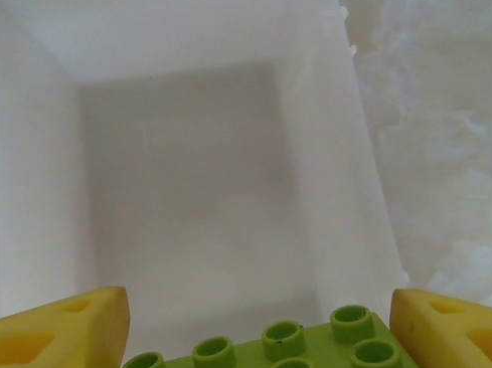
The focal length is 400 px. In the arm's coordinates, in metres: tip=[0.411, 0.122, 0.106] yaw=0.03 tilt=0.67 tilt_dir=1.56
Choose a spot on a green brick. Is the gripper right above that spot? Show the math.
Green brick: pixel (275, 365)
Where the gripper would land: (248, 276)
Offset right in the picture ≈ 0.003 m
Offset up in the picture ≈ -0.008 m
Picture right, in the arm's axes = (cos(yaw), sin(yaw)) = (cos(0.03), sin(0.03)) = (1.000, 0.030)
Picture up, in the arm's axes = (-sin(yaw), cos(yaw)) = (-0.030, 1.000)
Move = offset right × picture right + offset up × picture up = 0.003 × (1.000, 0.030) + (-0.008) × (-0.030, 1.000) = (0.003, -0.008) m
Target = tip + move = (0.411, 0.122) + (0.003, -0.008) = (0.414, 0.114) m
Length of the move = √(0.003² + (-0.008)²) = 0.009 m
Lined up (within 0.02 m)? 0.009 < 0.02, so yes
